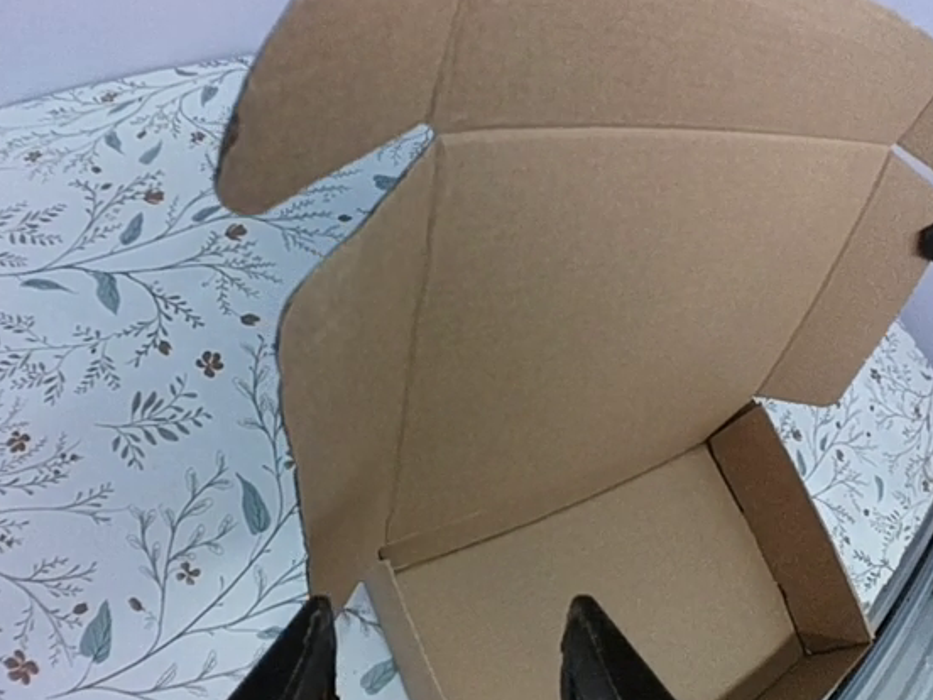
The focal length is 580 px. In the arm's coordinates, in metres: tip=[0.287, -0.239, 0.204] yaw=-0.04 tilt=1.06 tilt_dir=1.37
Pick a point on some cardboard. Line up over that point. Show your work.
Cardboard: pixel (660, 213)
Going straight down, the gripper lands at: (340, 655)
Offset right in the image ≈ 0.063 m
Offset up in the image ≈ 0.111 m
Image right, in the arm's axes = (cos(yaw), sin(yaw)) = (cos(-0.04), sin(-0.04)) = (0.999, -0.040)
Image up, in the arm's axes = (-sin(yaw), cos(yaw)) = (0.040, 0.999)
Move = offset right × image right + offset up × image up = 0.063 × (0.999, -0.040) + 0.111 × (0.040, 0.999) = (0.067, 0.108) m
Target = tip + move = (0.287, -0.239) + (0.067, 0.108) = (0.354, -0.131) m
Distance to move = √(0.067² + 0.108²) = 0.127 m
Lined up to begin with (within 0.02 m)? 0.127 ≥ 0.02, so no
